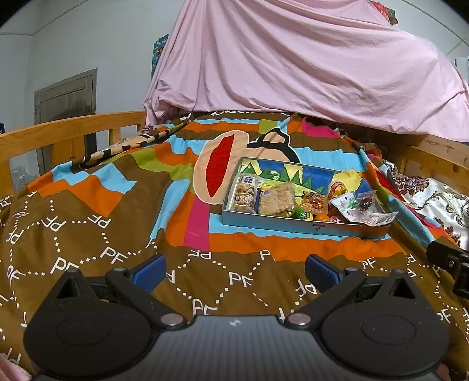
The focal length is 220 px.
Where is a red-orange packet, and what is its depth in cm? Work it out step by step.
Position in the image: (315, 202)
Opposite edges: (301, 199), (328, 207)
Size in pixels = sqrt((328 - 301)^2 + (207 - 199)^2) = 28 px
Real size: about 6.2 cm
Depth = focal length * real size / size in pixels = 220 * 6.2 / 28 = 48.7 cm
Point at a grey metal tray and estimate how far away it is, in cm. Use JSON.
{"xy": [293, 227], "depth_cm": 39.3}
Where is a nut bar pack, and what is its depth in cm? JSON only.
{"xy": [245, 196], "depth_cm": 43.0}
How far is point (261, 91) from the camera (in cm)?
78.5
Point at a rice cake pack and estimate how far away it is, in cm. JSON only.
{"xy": [277, 199], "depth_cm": 43.2}
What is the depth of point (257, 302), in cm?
22.3
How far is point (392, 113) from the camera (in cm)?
61.5
